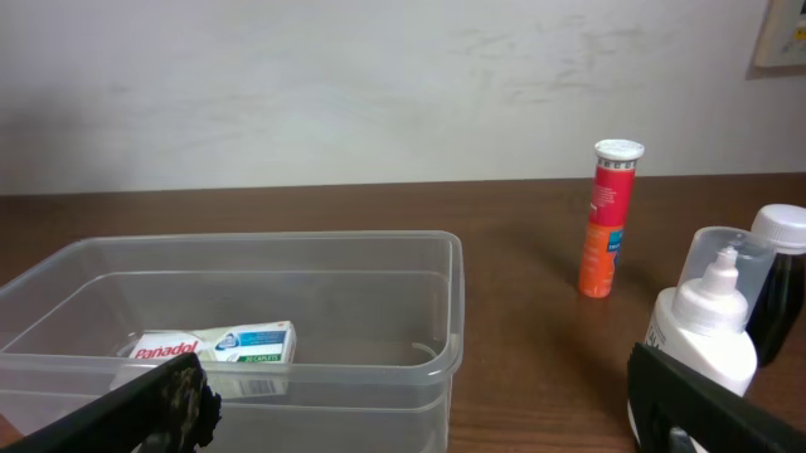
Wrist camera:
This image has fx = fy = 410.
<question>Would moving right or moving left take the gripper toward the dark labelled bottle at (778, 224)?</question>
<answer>right</answer>
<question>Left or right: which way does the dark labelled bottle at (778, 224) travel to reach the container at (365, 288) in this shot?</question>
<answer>left</answer>
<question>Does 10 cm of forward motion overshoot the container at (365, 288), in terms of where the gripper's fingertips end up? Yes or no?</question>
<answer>No</answer>
